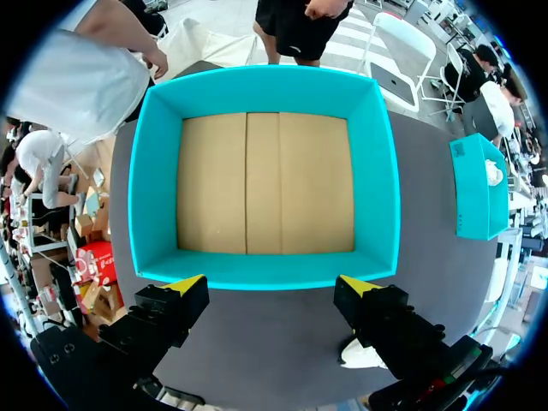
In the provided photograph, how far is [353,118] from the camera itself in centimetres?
30.3

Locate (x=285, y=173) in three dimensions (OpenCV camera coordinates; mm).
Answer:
(24, -67, 333)

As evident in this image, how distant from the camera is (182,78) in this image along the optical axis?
0.198 metres

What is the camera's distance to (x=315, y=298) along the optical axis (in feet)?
1.114

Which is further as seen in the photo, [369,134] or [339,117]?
[339,117]

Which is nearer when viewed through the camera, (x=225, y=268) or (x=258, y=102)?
(x=225, y=268)

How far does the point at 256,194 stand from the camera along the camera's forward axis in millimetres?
332

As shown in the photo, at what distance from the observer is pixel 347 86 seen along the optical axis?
225 mm

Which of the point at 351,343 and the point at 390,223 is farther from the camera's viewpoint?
the point at 351,343

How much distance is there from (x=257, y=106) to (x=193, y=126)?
0.468 feet

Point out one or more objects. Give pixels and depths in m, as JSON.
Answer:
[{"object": "box", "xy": [154, 188], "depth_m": 0.255}]

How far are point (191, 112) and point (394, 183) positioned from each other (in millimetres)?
383

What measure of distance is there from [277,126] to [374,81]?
8.04 inches

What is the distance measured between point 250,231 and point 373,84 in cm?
33.6

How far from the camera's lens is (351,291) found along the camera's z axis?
8.6cm

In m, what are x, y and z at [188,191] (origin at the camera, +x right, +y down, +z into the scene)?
(-0.166, -0.036, 0.331)

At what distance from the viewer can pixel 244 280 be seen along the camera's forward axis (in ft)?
0.696

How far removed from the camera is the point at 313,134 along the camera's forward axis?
333 millimetres
